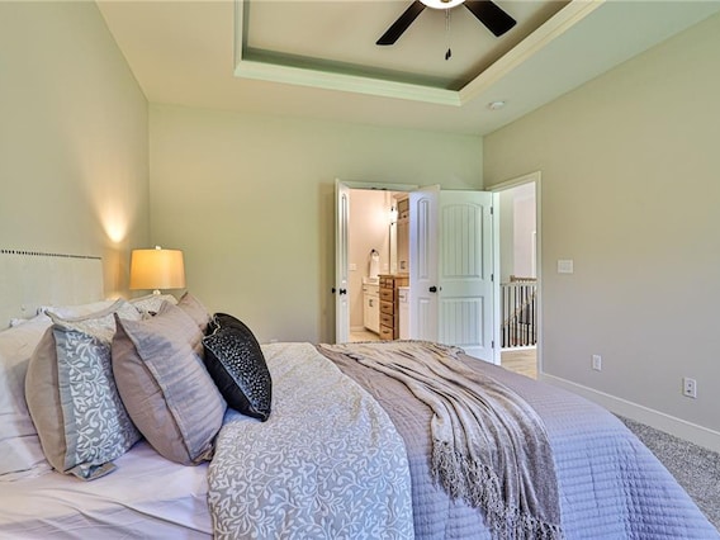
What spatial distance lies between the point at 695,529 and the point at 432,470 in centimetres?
90

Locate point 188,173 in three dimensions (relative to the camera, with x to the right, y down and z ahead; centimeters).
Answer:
(-172, -97, 394)

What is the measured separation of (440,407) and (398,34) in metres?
2.42

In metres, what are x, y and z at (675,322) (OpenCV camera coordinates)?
(2.24, 0.38, 2.78)

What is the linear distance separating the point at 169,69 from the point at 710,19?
3.87 metres

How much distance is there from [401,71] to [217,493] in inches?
146

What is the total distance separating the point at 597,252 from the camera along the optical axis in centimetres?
338

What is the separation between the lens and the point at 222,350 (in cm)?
142

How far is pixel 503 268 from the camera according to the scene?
634cm

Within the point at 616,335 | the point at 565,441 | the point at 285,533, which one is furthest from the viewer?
the point at 616,335

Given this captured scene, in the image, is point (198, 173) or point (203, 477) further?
point (198, 173)

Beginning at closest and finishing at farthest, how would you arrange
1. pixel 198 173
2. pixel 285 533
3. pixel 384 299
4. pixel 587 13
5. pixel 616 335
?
pixel 285 533 < pixel 587 13 < pixel 616 335 < pixel 198 173 < pixel 384 299

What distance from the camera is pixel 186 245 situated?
3962mm

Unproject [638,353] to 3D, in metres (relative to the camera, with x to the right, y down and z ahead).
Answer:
(2.17, 0.65, 3.05)

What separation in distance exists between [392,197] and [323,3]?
15.1ft

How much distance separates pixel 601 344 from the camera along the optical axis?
3364 mm

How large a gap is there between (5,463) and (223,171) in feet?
11.2

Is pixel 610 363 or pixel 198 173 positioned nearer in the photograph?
pixel 610 363

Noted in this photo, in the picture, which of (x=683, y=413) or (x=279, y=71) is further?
(x=279, y=71)

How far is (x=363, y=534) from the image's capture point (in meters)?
1.08

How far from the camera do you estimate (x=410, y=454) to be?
3.96 ft

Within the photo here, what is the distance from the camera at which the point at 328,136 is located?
4370 mm

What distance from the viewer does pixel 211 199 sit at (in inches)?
158
